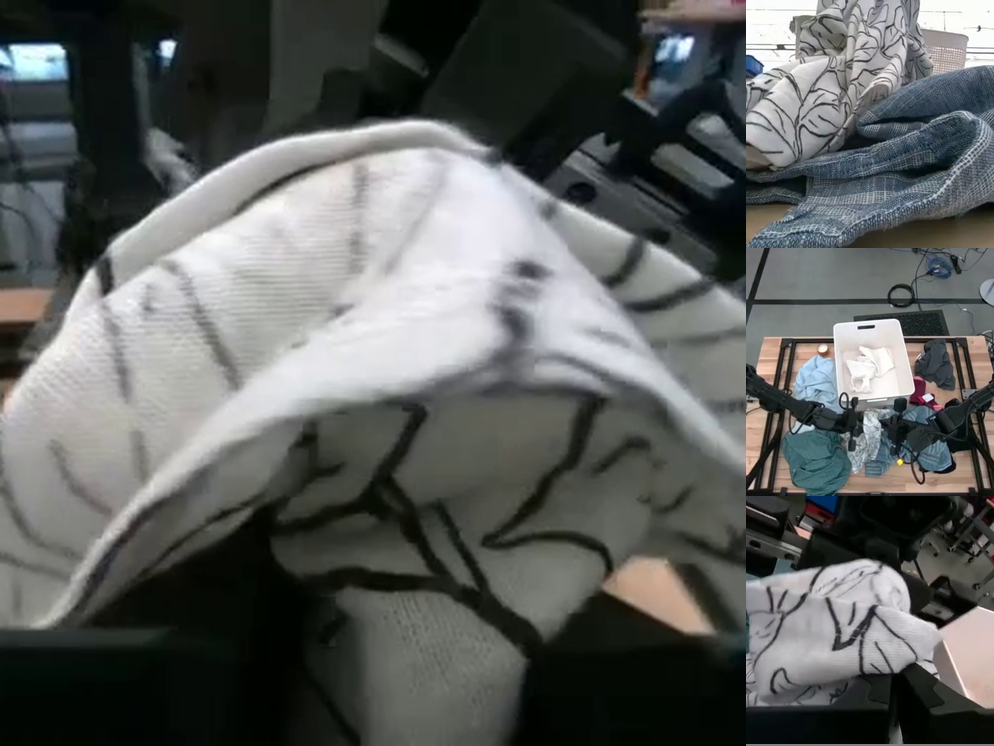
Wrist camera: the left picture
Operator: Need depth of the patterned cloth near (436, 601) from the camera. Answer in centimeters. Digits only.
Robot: 7
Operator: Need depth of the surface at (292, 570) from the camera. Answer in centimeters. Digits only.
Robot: 7
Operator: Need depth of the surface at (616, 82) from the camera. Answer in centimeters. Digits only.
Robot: 12
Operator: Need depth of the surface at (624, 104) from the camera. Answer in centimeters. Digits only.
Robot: 15
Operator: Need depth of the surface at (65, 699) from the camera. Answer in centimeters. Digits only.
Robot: 3
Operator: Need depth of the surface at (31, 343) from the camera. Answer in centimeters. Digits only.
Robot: 55
